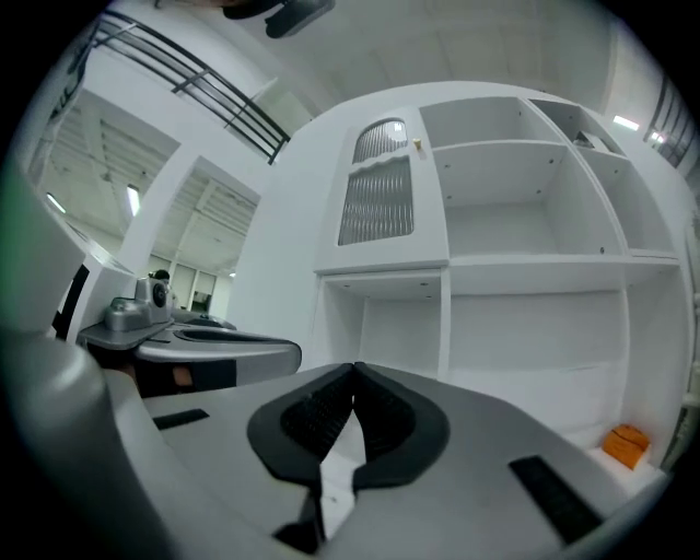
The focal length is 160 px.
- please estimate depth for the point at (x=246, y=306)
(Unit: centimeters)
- approximately 106.3 centimeters
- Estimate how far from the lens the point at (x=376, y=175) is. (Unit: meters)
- approximately 0.408 meters
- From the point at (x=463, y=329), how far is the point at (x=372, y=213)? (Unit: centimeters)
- approximately 41.9 centimeters
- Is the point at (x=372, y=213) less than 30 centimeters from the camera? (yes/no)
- no
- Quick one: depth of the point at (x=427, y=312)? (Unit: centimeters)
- approximately 47.6 centimeters
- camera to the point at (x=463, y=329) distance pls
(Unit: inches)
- approximately 16.9 inches
